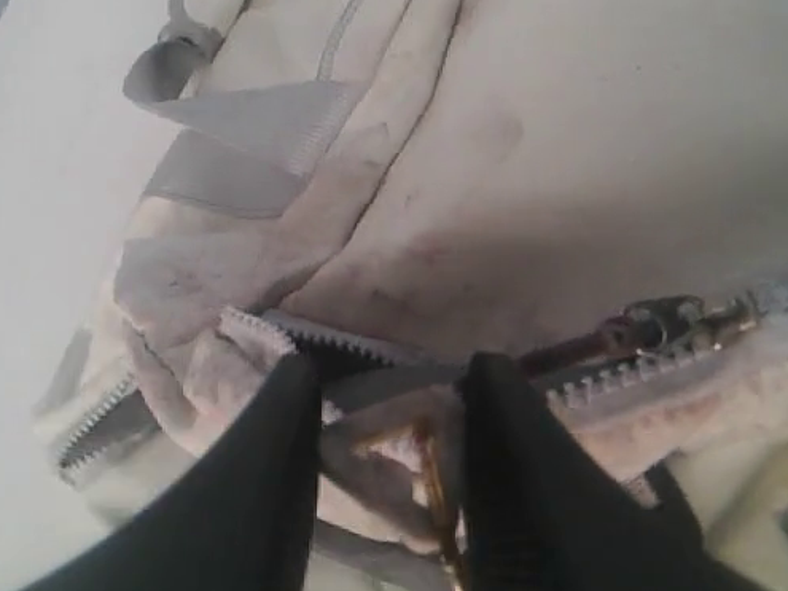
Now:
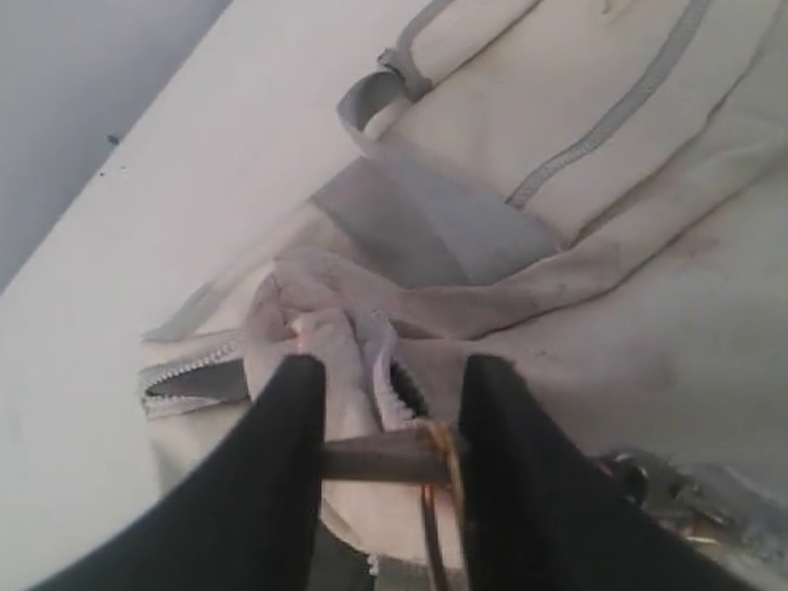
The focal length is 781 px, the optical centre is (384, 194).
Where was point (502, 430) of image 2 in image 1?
on the gripper
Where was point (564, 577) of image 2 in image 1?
on the gripper
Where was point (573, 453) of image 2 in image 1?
on the gripper
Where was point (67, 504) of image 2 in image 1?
out of view
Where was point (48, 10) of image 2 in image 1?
out of view
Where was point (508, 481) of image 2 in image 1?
on the gripper
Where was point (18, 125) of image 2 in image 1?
out of view
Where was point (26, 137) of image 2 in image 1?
out of view
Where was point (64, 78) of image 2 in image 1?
out of view
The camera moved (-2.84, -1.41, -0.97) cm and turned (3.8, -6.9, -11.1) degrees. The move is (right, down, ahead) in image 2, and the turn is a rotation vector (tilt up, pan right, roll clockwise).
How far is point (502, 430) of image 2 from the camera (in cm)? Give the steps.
In image 1: it moves with the camera, so can't triangulate
Depth ≈ 9.2 cm
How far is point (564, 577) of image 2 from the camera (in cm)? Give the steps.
In image 1: it moves with the camera, so can't triangulate
Depth ≈ 6.5 cm
